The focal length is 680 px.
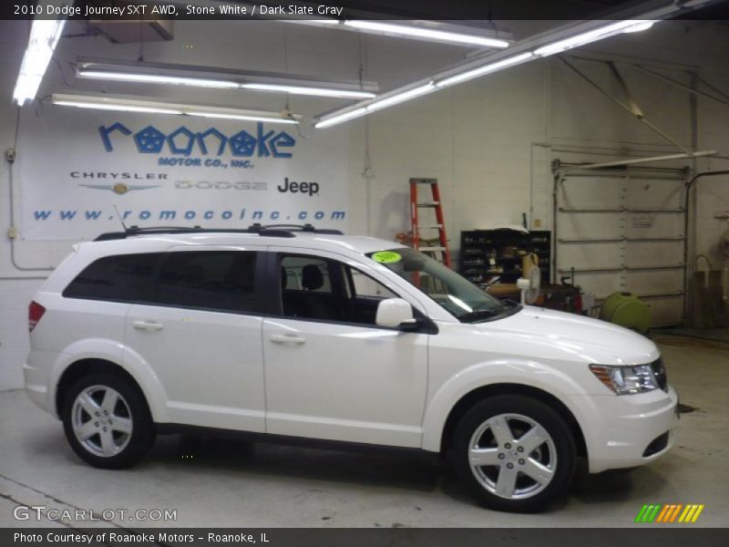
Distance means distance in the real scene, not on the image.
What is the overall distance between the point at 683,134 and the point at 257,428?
36.6 ft

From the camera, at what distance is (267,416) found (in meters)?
4.58

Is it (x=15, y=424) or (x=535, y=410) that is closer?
(x=535, y=410)

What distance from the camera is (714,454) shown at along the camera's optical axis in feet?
17.6

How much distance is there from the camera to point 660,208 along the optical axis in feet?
41.4

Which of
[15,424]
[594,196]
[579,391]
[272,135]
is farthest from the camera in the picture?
[594,196]

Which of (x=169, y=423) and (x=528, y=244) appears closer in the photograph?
(x=169, y=423)

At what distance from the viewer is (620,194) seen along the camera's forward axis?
1215cm

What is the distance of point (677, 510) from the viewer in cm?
431

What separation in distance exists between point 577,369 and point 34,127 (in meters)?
6.69

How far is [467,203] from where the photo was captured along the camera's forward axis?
10531 millimetres

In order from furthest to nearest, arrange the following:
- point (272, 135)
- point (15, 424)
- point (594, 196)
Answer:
1. point (594, 196)
2. point (272, 135)
3. point (15, 424)

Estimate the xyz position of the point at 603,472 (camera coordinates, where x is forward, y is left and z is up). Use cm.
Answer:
(493, -172, -143)

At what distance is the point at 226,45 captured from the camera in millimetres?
8797

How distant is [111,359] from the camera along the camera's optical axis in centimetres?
490

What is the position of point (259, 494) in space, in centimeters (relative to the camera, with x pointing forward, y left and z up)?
(458, 70, -148)

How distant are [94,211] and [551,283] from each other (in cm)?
678

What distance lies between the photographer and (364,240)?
5.16 meters

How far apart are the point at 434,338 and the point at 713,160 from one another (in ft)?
35.8

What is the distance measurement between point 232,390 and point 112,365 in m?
0.99

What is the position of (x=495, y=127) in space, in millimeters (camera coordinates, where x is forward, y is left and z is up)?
(10766, -2057, 2301)

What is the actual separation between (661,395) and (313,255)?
241 centimetres

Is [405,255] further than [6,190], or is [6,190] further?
[6,190]
